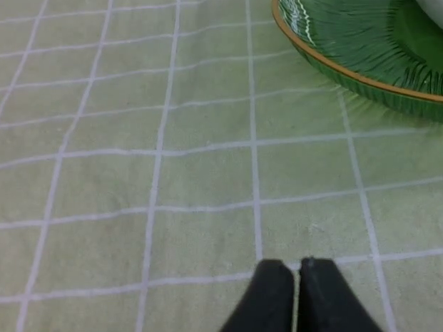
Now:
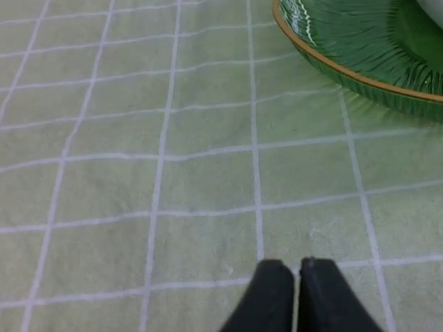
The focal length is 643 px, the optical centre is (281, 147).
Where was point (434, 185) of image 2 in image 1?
[433, 182]
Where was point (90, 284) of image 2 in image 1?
[87, 280]
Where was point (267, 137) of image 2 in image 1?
[265, 133]
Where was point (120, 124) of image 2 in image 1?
[118, 121]
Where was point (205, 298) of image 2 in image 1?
[203, 294]
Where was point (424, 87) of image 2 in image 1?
[424, 87]
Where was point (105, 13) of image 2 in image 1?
[104, 12]
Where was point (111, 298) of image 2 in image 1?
[108, 294]
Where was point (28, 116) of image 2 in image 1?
[26, 113]
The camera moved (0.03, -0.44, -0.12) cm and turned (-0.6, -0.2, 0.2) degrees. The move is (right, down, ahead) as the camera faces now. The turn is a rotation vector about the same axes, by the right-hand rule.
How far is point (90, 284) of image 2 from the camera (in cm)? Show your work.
In image 1: (87, 280)
Lens distortion: small
With the camera's turn undone = (87, 280) rotated by (0.6, 0.2, -0.2) degrees = (90, 274)
Disparity in y = 274 − 284 = -10 px
Pixels from centre = 274 − 147 = 127 px
Depth = (focal length × move down − pixels from centre × move ahead) / disparity = (643 × (-0.44) − 127 × (-0.12)) / (-10) = (-282.92 − (-15.24)) / (-10) = -267.68 / (-10) = 26.8 cm
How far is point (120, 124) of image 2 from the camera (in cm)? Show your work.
In image 1: (118, 121)
Lens distortion: small
With the camera's turn undone = (118, 121) rotated by (0.6, 0.2, -0.2) degrees = (120, 115)
Disparity in y = 115 − 124 = -9 px, too small to triangulate
Depth ≈ 34.4 cm
